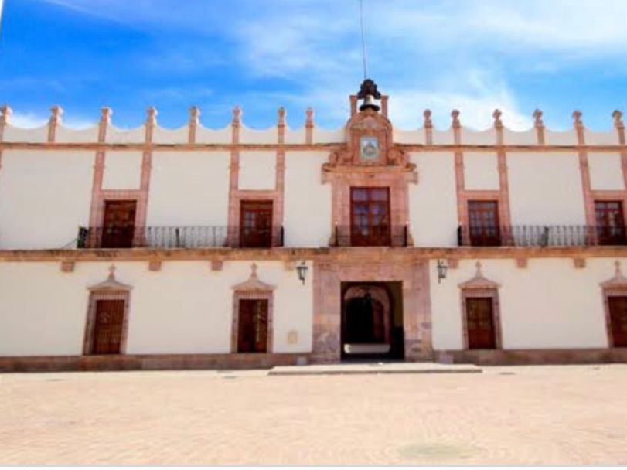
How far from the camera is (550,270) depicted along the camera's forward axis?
14.6 meters

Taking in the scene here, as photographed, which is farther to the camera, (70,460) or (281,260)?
(281,260)

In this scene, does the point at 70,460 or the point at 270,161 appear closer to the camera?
the point at 70,460

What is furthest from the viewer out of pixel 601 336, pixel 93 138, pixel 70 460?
pixel 93 138

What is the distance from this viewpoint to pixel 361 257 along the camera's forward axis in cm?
1507

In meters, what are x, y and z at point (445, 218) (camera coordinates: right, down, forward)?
(4.29, -0.54, 15.53)

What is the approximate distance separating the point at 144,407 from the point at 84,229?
1023 cm

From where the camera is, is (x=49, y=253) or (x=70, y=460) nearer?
(x=70, y=460)

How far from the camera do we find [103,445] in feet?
15.3

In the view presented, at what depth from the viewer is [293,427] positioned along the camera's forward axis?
5395 mm

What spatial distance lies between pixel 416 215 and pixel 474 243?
2070 millimetres

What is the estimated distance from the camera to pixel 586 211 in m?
15.3

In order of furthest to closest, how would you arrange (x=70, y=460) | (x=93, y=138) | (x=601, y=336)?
(x=93, y=138), (x=601, y=336), (x=70, y=460)

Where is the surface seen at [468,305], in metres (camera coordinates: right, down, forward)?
(4.82, 2.19, 14.79)

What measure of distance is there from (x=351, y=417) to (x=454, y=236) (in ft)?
34.2

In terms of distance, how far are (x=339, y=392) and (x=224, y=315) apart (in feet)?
23.0

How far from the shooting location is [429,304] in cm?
1472

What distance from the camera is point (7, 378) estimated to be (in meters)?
12.6

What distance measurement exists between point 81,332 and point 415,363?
32.0 ft

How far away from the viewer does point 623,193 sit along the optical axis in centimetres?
1538

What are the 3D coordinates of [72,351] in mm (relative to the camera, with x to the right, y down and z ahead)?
(-6919, 3365, 14887)

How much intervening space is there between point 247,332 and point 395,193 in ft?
21.0

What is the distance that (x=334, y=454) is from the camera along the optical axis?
413 centimetres
